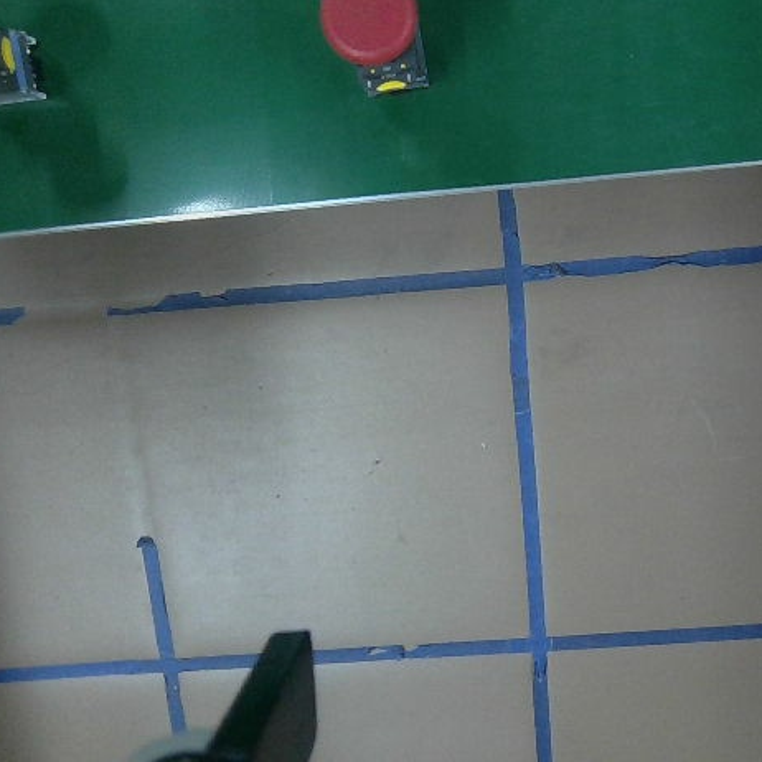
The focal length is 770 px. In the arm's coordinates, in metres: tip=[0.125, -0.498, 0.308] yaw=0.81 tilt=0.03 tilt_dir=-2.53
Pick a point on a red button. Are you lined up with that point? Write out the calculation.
Red button: at (370, 15)
Spot straight below the gripper: (522, 405)
Error right in the picture ~ -0.059 m
Error up in the picture ~ 0.183 m
Picture right, in the arm's axes = (cos(yaw), sin(yaw)) = (cos(0.81), sin(0.81)) = (0.689, 0.724)
Picture up, in the arm's axes = (-sin(yaw), cos(yaw)) = (-0.724, 0.689)
Move = error right * picture right + error up * picture up = -0.059 * (0.689, 0.724) + 0.183 * (-0.724, 0.689) = (-0.173, 0.083) m
Goal = tip + move = (0.125, -0.498) + (-0.173, 0.083) = (-0.048, -0.415) m
Distance to move = sqrt((-0.173)**2 + 0.083**2) = 0.192 m
Lined up (within 0.02 m)? 0.192 >= 0.02, so no
